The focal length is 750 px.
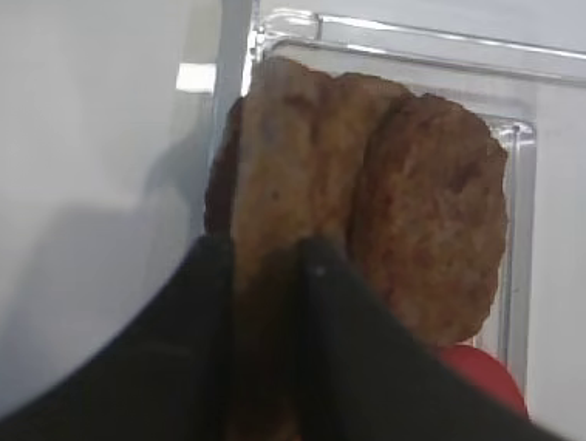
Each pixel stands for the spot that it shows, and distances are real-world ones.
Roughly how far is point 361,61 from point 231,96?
0.051 meters

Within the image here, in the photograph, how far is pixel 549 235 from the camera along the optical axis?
31.6 centimetres

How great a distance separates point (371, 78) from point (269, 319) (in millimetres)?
132

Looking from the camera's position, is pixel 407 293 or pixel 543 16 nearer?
pixel 407 293

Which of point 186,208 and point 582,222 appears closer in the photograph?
point 186,208

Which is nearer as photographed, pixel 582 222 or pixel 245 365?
pixel 245 365

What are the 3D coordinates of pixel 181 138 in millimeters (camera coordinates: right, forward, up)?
(-42, 281, 31)

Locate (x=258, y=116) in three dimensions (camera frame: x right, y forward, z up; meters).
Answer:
(-0.006, 0.138, 0.019)

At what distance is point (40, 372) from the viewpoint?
27.0cm

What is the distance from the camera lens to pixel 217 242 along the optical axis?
0.116 metres

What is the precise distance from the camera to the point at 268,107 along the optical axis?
0.138 metres

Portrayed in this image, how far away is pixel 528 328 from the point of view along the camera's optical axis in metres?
0.312

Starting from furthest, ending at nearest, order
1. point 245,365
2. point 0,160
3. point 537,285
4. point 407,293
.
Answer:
point 537,285 > point 0,160 > point 407,293 > point 245,365

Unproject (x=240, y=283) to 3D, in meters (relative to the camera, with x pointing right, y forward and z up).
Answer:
(-0.009, 0.125, -0.010)

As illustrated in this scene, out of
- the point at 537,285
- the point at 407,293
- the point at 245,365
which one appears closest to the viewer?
the point at 245,365

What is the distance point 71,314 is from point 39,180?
4.9cm

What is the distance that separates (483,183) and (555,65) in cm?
4.9

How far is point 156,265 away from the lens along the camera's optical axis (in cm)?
27.9

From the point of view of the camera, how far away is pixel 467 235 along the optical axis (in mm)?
274

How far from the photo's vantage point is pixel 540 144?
12.44 inches

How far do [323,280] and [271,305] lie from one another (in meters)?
0.025

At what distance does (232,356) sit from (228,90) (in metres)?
0.178

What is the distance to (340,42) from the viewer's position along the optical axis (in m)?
0.250
